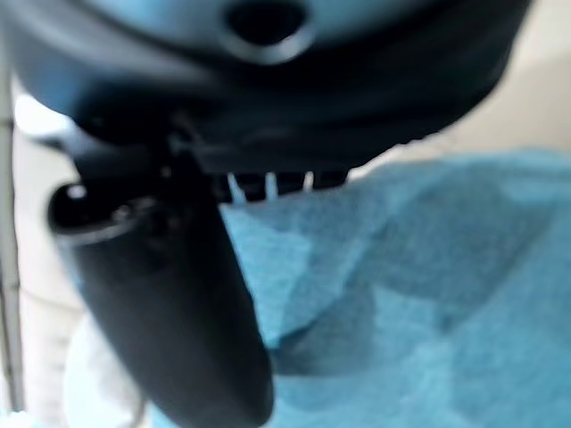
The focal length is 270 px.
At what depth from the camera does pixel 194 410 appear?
0.10 m

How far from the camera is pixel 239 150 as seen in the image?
2.87 inches

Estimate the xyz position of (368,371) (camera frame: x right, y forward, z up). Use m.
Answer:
(0.037, 0.116, -0.065)

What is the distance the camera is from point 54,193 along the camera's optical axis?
0.279 feet

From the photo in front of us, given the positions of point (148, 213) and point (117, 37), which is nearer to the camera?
point (117, 37)

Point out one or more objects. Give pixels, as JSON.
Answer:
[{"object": "cloth", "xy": [427, 293]}]

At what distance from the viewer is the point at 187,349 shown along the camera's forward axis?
0.287 feet

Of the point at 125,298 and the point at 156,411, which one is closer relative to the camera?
the point at 125,298

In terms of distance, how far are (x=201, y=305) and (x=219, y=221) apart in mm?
27

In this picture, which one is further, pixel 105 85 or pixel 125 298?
pixel 125 298

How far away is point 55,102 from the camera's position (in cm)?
5.7

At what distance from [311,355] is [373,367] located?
1.05 inches

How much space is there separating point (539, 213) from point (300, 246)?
100 millimetres

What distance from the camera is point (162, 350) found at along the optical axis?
8.7 centimetres

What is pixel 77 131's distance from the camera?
6.3 centimetres

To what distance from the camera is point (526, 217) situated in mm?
112

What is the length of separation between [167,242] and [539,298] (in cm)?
14.1

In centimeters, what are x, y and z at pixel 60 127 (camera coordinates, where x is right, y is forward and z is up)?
(-5.2, 6.3, 2.2)
